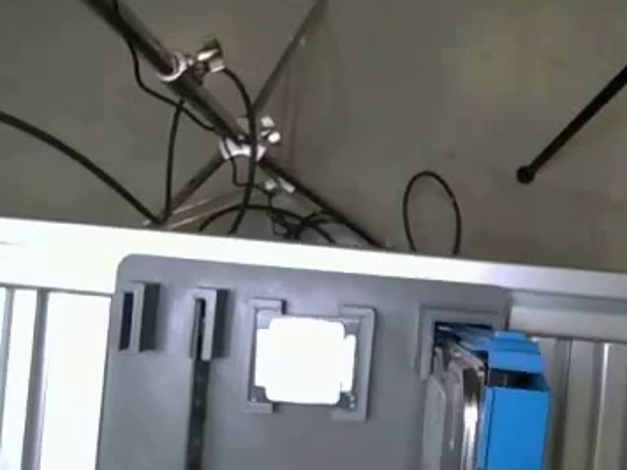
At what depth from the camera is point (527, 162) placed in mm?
1179

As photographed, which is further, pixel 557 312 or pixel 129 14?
pixel 129 14

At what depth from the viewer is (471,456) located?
211 millimetres

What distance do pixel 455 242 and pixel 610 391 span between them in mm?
829

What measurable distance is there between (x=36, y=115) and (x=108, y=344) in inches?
39.85

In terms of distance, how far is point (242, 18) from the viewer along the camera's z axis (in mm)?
1252

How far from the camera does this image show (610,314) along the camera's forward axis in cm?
35.5

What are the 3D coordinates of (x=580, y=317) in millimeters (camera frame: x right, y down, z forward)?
(142, 44, 356)

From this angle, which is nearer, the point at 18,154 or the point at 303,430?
the point at 303,430

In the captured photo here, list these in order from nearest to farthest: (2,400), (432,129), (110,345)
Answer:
(110,345) < (2,400) < (432,129)

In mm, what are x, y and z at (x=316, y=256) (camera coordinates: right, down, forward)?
(2, 12, 369)

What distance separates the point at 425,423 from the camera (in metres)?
0.34

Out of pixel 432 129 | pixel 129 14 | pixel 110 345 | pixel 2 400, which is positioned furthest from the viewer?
pixel 432 129

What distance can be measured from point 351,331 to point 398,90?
922 mm

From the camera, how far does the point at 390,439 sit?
0.35 metres

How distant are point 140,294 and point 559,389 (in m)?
0.22

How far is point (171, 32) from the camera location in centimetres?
126.0

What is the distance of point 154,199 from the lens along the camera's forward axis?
48.08 inches

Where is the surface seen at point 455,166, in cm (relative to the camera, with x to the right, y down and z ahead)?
(24.6, -11.7, 118.7)

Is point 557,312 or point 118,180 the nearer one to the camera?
point 557,312

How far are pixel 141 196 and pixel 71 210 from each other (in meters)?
0.12

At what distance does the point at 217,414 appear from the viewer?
0.36 m

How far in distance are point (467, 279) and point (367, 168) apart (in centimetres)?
84.9
